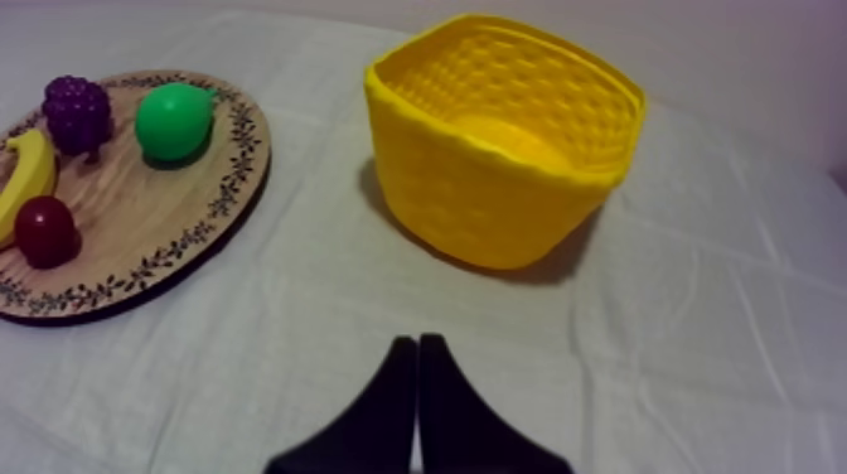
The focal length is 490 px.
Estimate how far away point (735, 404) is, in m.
0.305
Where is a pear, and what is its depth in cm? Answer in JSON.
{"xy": [172, 119], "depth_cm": 32.7}
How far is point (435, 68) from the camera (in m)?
0.401
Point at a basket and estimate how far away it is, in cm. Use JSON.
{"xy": [503, 151], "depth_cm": 26.1}
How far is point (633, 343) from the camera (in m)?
0.329
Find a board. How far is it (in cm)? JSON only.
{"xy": [189, 221], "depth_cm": 31.4}
